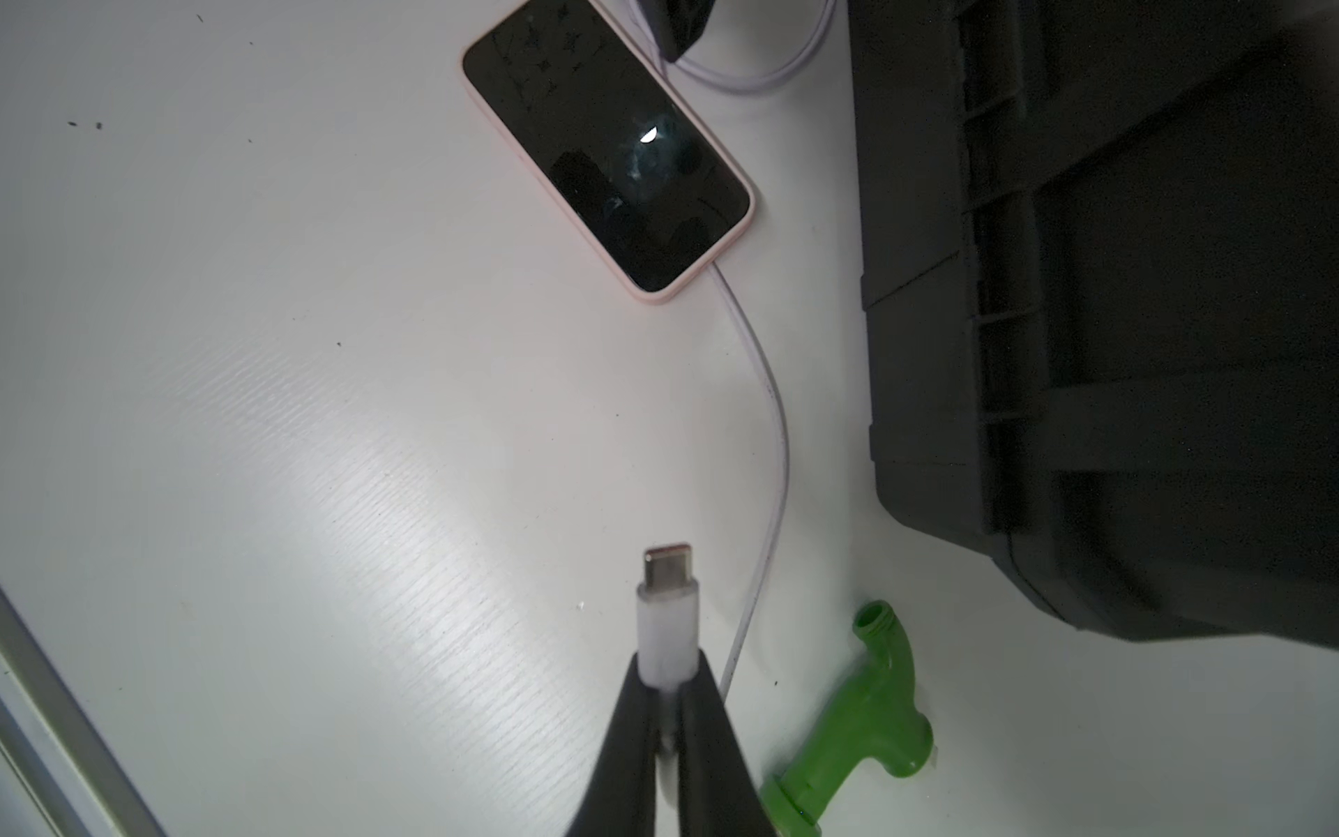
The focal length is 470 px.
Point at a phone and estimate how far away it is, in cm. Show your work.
Position in the image: (648, 184)
Opposite edges: (548, 189), (671, 90)
Size in pixels = √((671 − 548)² + (189 − 90)²) = 158 px
Physical size ≈ 7.8 cm
Distance = focal length × physical size / size in pixels = 470 × 7.8 / 158 = 23.2 cm
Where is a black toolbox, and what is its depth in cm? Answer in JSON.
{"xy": [1099, 149], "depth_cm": 10.8}
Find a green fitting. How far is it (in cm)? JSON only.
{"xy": [872, 725], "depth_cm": 20.0}
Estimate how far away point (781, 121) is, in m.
0.25
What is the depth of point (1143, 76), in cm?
9.8
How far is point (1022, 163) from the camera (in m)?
0.13
